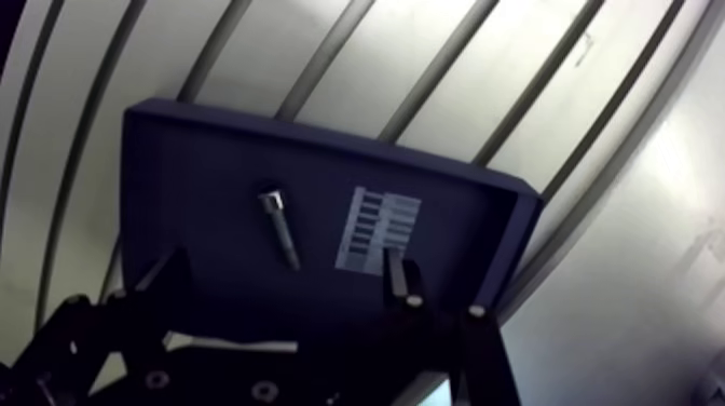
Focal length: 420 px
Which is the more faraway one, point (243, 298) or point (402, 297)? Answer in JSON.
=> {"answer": "point (243, 298)"}
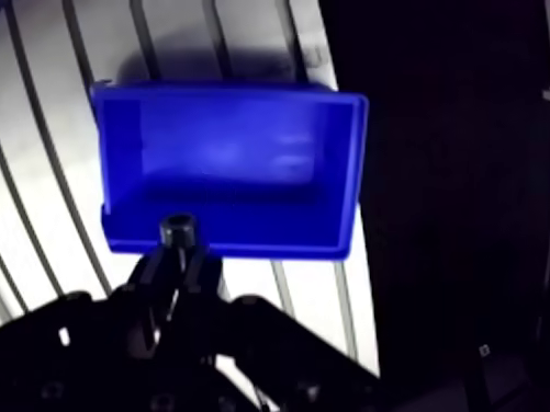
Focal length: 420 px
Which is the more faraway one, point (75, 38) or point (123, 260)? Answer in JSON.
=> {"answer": "point (123, 260)"}
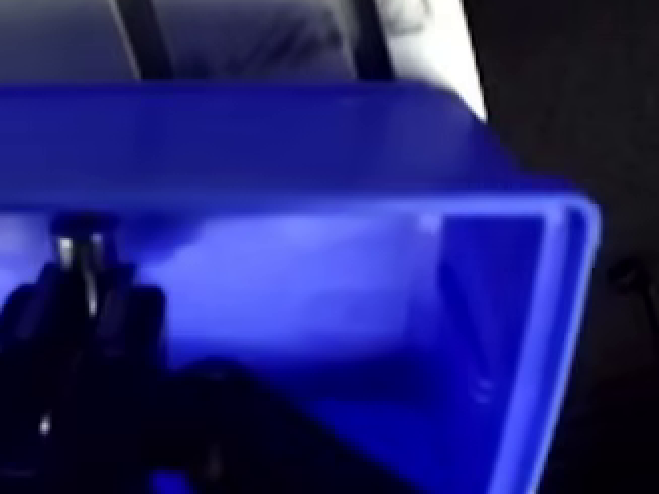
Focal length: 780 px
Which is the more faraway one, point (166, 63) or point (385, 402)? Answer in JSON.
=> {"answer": "point (385, 402)"}
